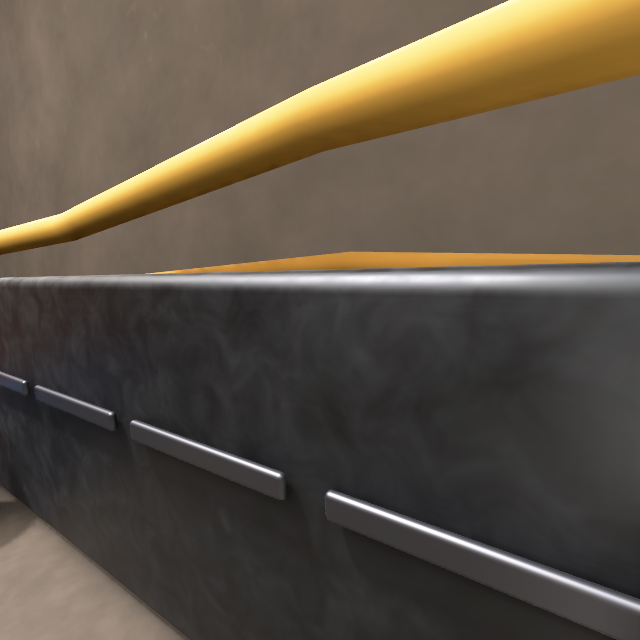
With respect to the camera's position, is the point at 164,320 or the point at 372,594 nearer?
the point at 372,594

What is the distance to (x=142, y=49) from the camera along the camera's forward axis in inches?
39.68

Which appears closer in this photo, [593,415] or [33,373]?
[593,415]

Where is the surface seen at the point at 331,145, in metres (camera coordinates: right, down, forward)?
(0.011, -0.172, 0.394)

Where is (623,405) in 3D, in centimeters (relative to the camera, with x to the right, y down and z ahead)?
(17.9, 5.1, 23.6)

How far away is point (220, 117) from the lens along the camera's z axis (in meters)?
0.891

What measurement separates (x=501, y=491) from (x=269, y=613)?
1.117 feet

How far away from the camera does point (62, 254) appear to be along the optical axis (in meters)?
1.444

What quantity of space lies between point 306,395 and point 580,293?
235 millimetres

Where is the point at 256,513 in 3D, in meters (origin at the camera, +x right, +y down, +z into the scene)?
(-0.072, 0.218, 0.449)

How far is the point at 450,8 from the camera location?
59.1 centimetres

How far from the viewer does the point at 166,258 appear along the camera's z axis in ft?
3.575

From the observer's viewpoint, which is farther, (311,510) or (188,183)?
(188,183)

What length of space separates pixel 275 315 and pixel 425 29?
1.777ft

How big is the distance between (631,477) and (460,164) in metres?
0.507

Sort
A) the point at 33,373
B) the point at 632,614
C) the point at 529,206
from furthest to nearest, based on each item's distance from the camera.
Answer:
the point at 33,373
the point at 529,206
the point at 632,614

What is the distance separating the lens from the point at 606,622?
0.803 ft

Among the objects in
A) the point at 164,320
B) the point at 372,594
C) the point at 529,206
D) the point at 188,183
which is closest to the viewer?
the point at 372,594

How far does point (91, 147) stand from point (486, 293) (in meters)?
1.348

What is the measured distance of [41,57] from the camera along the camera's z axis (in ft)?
4.283

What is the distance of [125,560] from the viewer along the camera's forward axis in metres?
0.669

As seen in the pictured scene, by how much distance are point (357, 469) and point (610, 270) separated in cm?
24.6

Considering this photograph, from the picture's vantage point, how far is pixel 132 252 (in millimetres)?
1181
